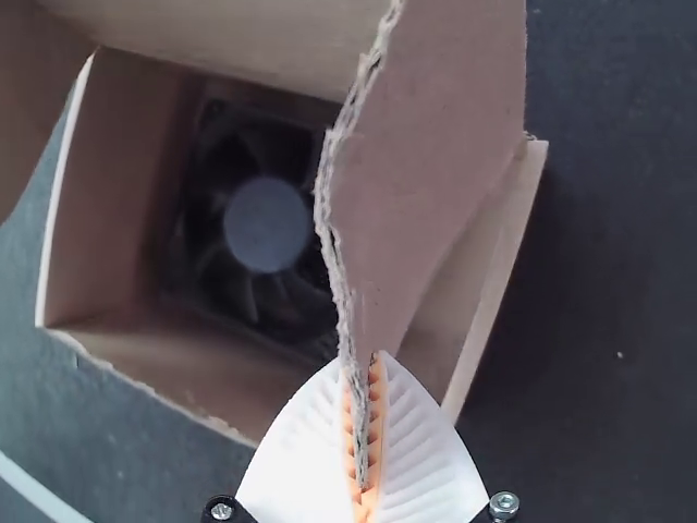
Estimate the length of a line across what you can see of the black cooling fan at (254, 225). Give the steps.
Real span: about 10.2 cm
Edge pixels: (245, 111), (264, 335)
Apparent span = sqrt((264 - 245)^2 + (335 - 111)^2) = 225 px
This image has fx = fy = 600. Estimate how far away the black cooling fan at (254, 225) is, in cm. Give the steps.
Distance from the camera = focal length * real span / apparent span = 600 * 10.2 / 225 = 27.2 cm
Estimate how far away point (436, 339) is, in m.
0.263
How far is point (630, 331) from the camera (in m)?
0.240
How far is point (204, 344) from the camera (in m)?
0.264
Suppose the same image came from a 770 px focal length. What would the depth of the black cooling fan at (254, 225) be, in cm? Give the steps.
Distance from the camera = focal length * real span / apparent span = 770 * 10.2 / 225 = 34.9 cm
